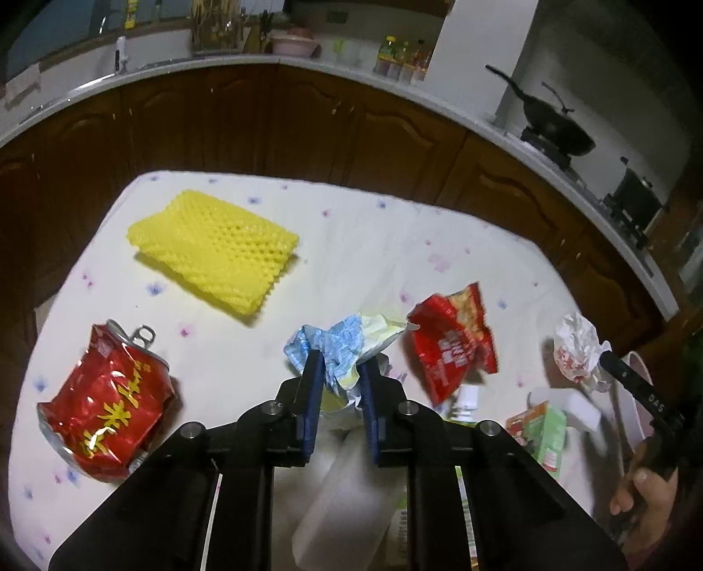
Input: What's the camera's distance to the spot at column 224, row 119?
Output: Depth: 919mm.
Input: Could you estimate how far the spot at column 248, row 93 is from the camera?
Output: Looks like 913mm.
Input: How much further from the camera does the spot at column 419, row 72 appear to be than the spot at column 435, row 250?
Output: I'd say 562mm.
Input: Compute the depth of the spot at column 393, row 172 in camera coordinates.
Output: The depth is 878mm.
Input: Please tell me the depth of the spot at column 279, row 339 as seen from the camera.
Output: Somewhere near 187mm.
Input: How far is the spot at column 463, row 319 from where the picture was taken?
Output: 170mm, roughly.
